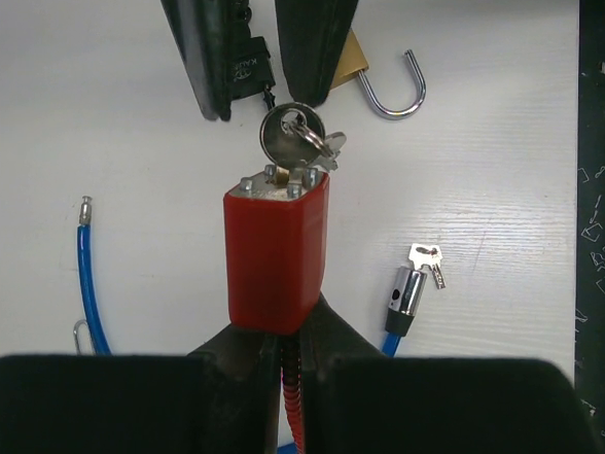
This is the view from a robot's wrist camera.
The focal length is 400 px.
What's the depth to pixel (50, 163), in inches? Approx. 18.6 in
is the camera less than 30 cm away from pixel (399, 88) Nope
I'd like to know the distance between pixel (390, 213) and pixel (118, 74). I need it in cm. Approx. 35.3 cm
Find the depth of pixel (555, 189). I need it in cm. Approx. 35.7 cm
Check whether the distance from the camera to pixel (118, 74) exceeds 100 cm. Nope
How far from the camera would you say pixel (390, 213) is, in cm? Approx. 38.4 cm
